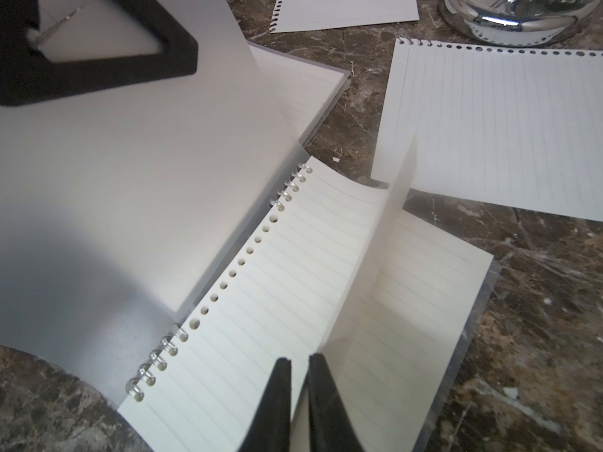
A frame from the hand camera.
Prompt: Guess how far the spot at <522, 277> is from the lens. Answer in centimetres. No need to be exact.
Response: 16 cm

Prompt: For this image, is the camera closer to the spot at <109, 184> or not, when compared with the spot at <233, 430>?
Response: yes

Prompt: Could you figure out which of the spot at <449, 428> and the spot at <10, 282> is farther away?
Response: the spot at <449, 428>

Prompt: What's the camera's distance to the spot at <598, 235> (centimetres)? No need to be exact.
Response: 17 cm

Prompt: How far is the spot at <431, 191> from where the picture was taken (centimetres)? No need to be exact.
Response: 20 cm

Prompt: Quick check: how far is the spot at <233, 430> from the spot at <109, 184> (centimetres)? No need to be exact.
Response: 14 cm

